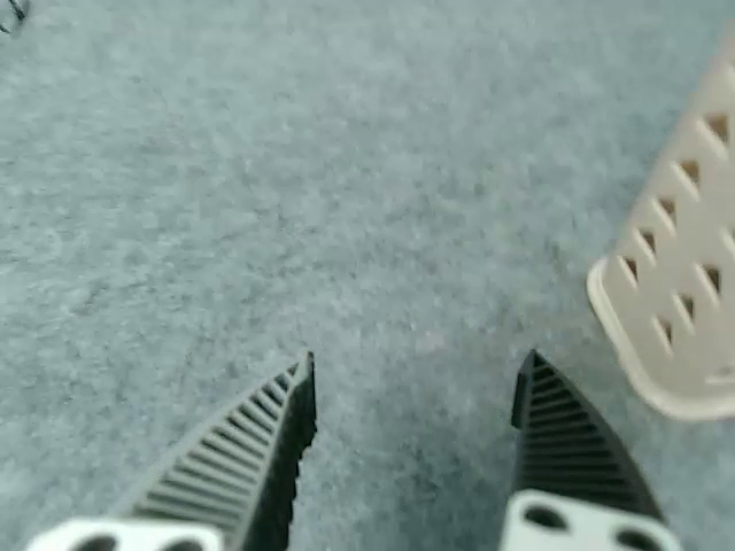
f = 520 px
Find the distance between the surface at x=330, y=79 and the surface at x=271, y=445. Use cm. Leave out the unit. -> 19.2
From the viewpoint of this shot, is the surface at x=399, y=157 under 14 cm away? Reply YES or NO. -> NO
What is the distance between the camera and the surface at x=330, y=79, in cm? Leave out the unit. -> 24.3
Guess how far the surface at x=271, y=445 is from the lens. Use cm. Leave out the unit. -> 9.4
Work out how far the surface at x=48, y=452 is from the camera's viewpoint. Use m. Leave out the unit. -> 0.174
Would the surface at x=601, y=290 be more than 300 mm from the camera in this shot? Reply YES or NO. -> NO
